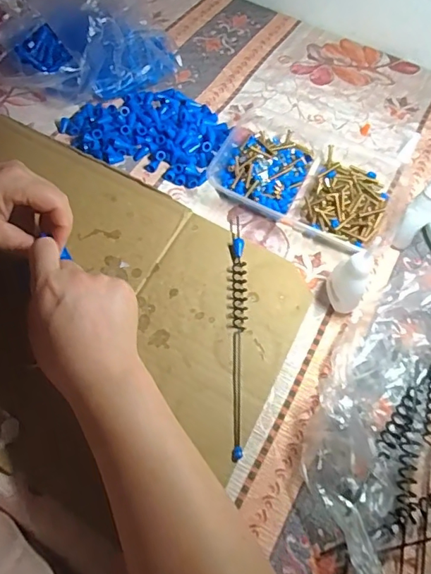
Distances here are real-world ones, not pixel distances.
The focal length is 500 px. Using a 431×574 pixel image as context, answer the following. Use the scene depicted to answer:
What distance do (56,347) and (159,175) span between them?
0.694 feet

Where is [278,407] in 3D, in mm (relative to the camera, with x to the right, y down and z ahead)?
(44, 85, 393)

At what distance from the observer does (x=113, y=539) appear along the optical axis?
347mm

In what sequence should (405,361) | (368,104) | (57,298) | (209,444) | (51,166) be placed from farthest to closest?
(368,104) → (51,166) → (405,361) → (209,444) → (57,298)

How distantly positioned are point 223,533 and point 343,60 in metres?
0.516

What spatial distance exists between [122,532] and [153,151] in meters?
0.323

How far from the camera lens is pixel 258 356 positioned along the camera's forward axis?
15.90 inches

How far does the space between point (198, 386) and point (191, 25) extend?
44.9cm

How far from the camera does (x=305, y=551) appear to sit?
14.13 inches

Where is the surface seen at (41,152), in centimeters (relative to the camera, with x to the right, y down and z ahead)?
(-17.4, -13.4, 47.3)

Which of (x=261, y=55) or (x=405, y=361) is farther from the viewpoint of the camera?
(x=261, y=55)

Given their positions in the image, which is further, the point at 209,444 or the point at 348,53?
the point at 348,53

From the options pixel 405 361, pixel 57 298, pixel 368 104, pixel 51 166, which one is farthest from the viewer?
pixel 368 104

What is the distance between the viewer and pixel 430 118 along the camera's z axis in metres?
0.545

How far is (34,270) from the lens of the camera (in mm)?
348

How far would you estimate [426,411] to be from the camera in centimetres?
39.7

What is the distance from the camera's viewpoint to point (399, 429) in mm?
387

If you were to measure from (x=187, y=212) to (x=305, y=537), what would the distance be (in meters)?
0.259

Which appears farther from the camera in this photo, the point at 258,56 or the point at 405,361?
the point at 258,56

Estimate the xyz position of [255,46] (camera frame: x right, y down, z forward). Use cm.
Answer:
(4.9, -29.5, 57.9)

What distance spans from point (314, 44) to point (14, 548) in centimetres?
58.6

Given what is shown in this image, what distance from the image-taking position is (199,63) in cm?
55.5

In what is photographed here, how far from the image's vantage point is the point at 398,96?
0.559m
